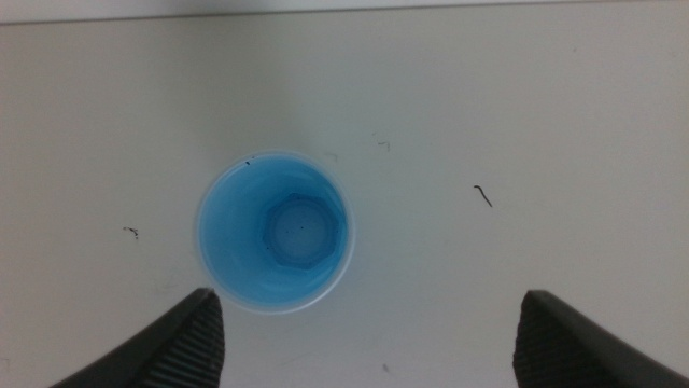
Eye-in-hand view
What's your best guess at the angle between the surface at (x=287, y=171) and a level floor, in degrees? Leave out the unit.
84
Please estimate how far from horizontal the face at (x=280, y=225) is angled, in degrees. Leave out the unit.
10
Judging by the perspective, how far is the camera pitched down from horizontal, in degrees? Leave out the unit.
82
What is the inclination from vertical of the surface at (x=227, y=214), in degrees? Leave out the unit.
7
